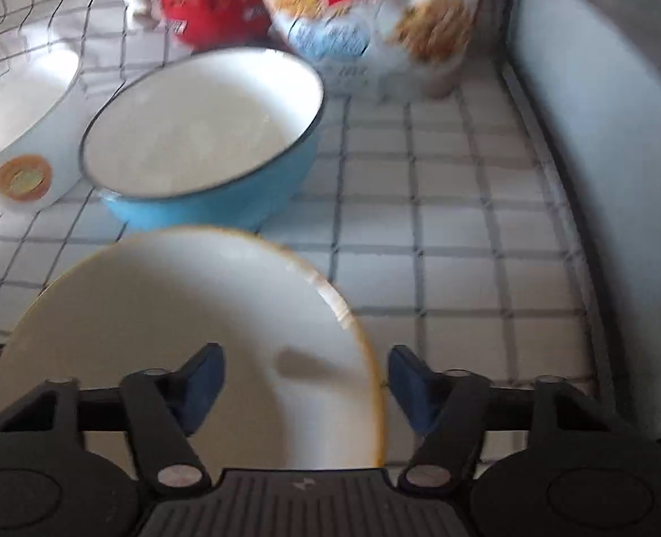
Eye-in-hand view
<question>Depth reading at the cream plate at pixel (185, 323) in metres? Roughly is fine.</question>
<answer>Roughly 0.16 m.</answer>
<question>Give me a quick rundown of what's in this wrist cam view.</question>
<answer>A pale dish with a yellow rim sits at the front on a white tiled surface with dark grid lines, with a blue bowl with a white inside behind it. A white container with an orange round mark is at the left, and a red item and some clear printed packaging are at the back. The gripper's two dark fingers show along the bottom, and a plain grey surface runs up the right side.</answer>
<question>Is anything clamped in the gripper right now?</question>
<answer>No, the fingers are open with nothing clamped between them, though the right edge of the yellow-rimmed dish shows in the gap.</answer>
